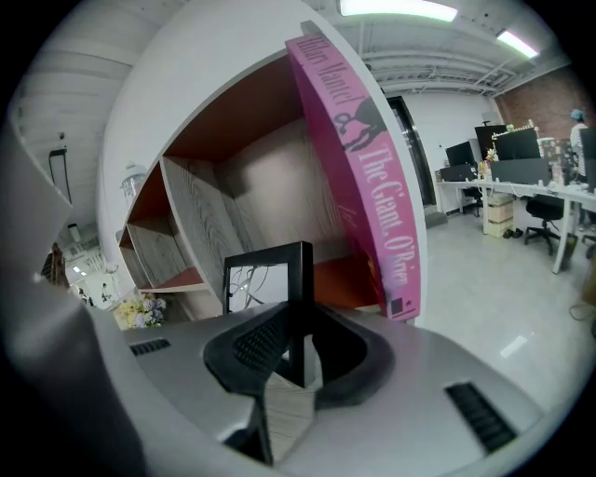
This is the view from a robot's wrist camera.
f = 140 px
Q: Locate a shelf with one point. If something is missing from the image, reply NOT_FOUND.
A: (200, 233)
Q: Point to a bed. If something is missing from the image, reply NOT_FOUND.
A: NOT_FOUND
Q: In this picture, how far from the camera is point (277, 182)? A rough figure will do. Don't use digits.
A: Twenty-five centimetres
